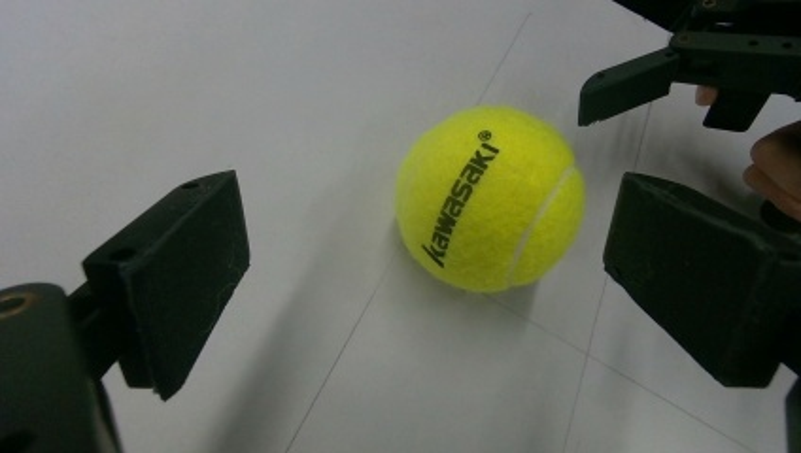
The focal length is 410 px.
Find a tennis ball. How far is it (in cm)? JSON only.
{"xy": [490, 184], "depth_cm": 12.2}
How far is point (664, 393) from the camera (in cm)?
17.8
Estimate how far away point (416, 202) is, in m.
0.133
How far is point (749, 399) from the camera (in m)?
0.187
